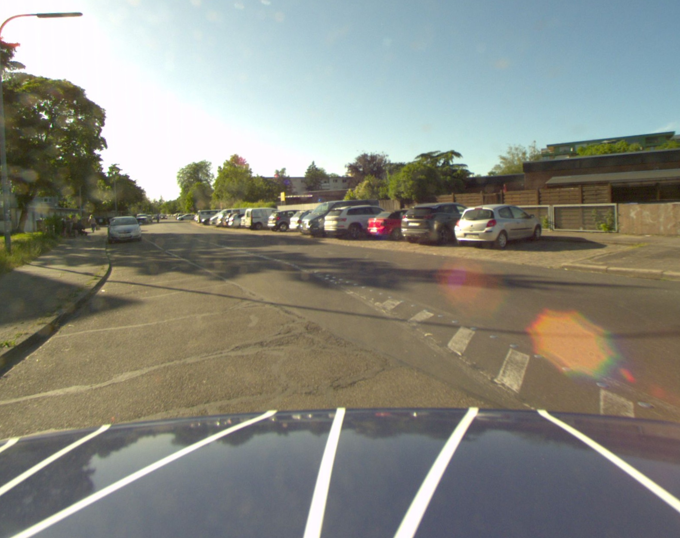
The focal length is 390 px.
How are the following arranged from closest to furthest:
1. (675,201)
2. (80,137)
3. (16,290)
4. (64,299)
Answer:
(64,299)
(16,290)
(675,201)
(80,137)

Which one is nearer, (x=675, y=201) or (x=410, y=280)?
(x=410, y=280)

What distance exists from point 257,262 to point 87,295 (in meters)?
4.88

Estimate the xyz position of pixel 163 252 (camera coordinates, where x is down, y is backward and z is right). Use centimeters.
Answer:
(-79, -1678, -751)

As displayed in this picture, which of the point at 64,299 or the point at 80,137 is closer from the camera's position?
the point at 64,299

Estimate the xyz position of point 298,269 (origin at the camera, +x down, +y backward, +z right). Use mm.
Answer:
(-27, -10765, -1125)

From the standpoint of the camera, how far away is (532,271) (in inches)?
378

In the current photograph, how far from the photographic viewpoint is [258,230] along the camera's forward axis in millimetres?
31422

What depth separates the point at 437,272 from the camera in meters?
9.65

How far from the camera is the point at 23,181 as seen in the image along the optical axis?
25.9 m

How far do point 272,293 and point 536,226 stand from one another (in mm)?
11407

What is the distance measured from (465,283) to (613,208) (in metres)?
12.7

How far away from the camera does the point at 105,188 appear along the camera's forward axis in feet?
227

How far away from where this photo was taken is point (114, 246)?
818 inches

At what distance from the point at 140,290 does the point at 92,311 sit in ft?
4.93

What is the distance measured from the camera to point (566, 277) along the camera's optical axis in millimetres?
8785

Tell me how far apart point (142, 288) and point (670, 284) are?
11.2 m

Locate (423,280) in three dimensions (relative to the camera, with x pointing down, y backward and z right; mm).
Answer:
(199, -8674, 1822)

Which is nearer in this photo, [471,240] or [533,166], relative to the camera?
[471,240]

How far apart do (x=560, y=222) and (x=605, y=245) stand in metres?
4.00

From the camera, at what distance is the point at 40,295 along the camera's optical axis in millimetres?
8422

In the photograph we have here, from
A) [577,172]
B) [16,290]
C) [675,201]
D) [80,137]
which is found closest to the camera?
[16,290]

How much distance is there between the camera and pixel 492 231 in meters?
13.0
